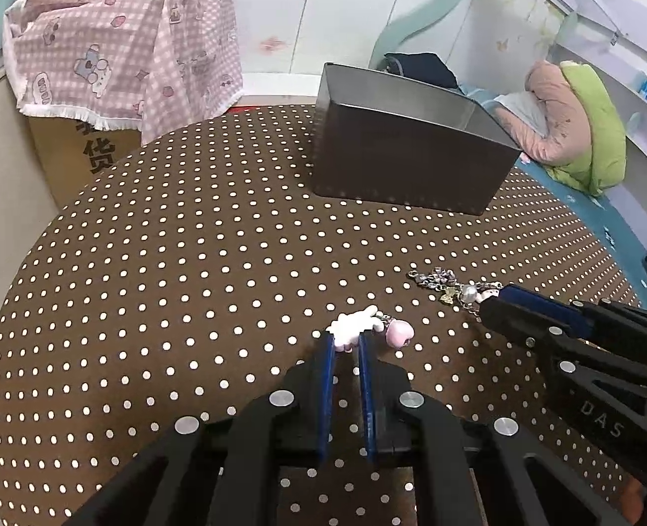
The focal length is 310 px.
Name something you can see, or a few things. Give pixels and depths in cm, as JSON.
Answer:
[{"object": "pink-white charm", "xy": [353, 325], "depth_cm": 12.9}, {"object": "dotted tablecloth", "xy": [173, 253], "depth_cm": 15.7}]

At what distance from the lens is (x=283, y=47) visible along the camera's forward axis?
3.716 feet

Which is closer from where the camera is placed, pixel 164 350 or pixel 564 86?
pixel 164 350

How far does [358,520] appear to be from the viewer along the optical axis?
0.091 meters

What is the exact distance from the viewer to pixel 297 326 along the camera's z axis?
144mm

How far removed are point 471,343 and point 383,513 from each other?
0.102 metres

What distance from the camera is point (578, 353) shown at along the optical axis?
3.41 inches

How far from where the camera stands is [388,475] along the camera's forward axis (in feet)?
0.345

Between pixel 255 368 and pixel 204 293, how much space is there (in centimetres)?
4.7

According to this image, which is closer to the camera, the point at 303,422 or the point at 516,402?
the point at 303,422

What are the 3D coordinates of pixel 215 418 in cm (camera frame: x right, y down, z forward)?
(-4.6, 6.4, 11.0)

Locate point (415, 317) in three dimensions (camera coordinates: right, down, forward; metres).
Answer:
(0.049, 0.029, 0.158)

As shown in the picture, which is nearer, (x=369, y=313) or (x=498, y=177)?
(x=369, y=313)

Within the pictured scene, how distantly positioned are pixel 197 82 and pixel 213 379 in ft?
2.950

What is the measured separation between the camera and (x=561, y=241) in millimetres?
237

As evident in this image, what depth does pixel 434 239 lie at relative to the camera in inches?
7.86

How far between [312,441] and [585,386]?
91 mm

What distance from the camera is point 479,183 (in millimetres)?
202
